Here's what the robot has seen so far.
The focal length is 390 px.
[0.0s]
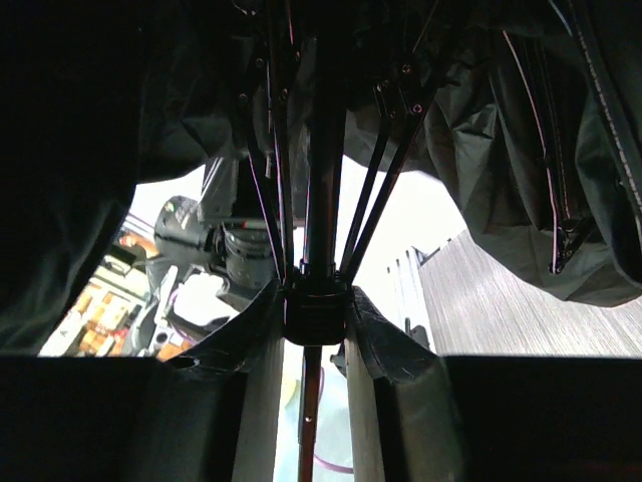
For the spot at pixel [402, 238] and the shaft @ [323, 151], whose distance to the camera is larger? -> the spot at pixel [402, 238]
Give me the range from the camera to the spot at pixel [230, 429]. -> 6 cm
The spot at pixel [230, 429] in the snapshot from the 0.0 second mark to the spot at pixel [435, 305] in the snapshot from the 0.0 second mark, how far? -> 65 cm
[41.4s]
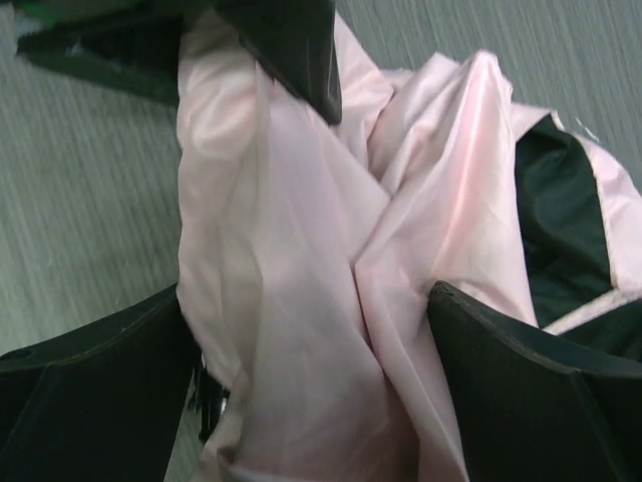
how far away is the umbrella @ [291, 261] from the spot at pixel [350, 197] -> 3 cm
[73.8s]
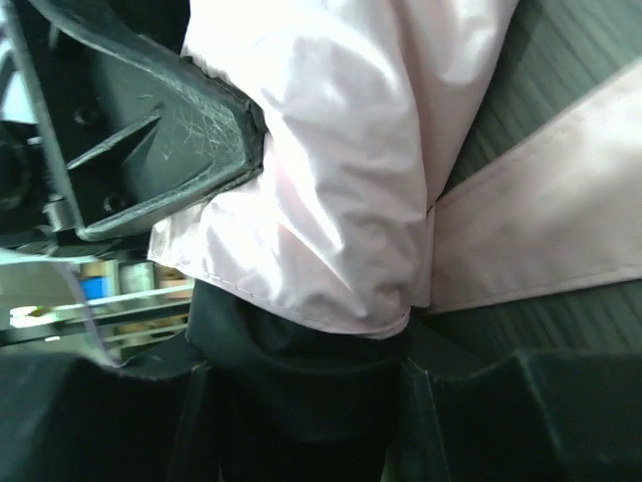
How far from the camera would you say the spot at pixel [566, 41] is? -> 6 cm
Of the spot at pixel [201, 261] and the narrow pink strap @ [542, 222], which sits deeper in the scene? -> the spot at pixel [201, 261]
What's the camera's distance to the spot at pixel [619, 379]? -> 3 cm
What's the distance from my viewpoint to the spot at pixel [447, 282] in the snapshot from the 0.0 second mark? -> 67 cm
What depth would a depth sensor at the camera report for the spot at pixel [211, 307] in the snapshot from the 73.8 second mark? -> 9 cm
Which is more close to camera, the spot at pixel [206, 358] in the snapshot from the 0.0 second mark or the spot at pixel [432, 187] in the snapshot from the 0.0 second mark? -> the spot at pixel [206, 358] in the snapshot from the 0.0 second mark
